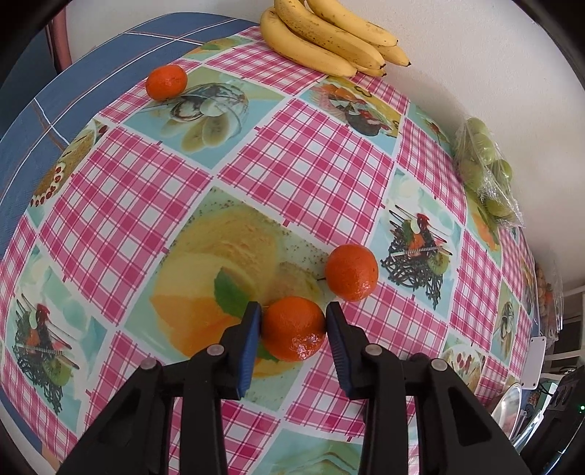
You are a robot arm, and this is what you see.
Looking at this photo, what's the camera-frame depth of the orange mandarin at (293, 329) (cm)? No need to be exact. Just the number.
10
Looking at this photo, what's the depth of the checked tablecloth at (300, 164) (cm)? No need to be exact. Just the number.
17
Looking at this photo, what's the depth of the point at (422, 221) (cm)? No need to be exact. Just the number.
20
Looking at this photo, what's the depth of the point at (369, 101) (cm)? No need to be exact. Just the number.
23
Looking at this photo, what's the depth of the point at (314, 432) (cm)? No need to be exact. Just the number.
12
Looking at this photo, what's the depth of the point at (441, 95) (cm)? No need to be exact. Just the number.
24
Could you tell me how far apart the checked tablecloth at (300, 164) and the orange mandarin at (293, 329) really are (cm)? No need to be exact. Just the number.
13
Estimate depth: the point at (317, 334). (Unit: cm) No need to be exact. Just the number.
11
